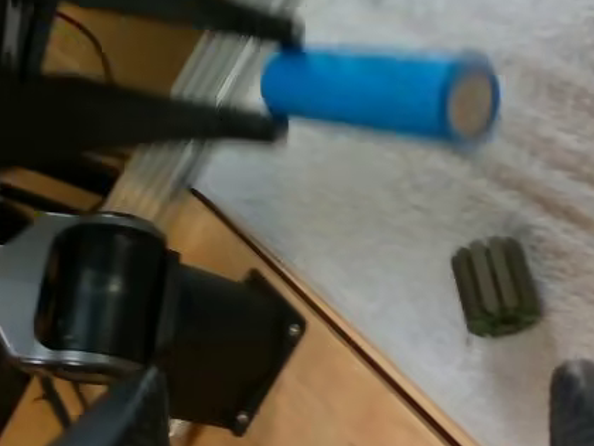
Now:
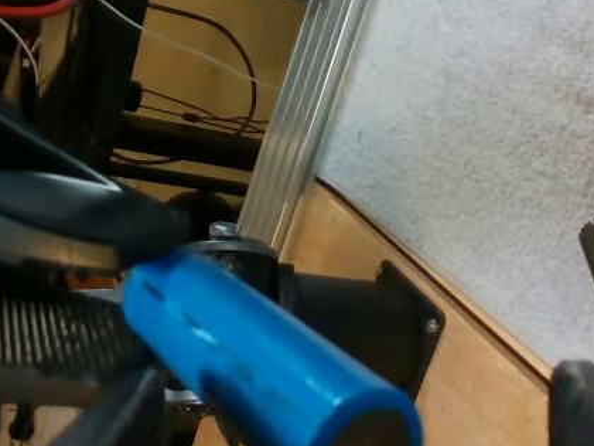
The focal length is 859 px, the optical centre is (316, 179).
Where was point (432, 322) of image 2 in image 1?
[294, 326]
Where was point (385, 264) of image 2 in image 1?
[253, 271]
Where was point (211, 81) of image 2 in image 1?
hidden
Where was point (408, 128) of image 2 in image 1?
[293, 154]
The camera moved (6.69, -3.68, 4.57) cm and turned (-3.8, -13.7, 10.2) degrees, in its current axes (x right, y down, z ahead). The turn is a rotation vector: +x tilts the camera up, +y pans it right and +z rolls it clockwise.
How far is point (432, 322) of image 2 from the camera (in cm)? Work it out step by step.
Match in image 1: (294, 326)
Lens distortion: small
With the camera's turn undone = (294, 326) rotated by (3.8, 13.7, -10.2) degrees = (523, 254)
Parallax in x = 523 − 432 = 91 px
Pixels from centre = 523 − 316 = 207 px
Depth = (focal length × move right − pixels from centre × move ahead) ÷ parallax = (859 × 6.69 − 207 × 4.57) ÷ 91 = (5746.71 − 945.99) ÷ 91 = 4800.72 ÷ 91 = 52.8 cm
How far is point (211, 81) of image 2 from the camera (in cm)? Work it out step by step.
Match in image 1: hidden, so can't triangulate
Depth by eye ≈ 235.7 cm
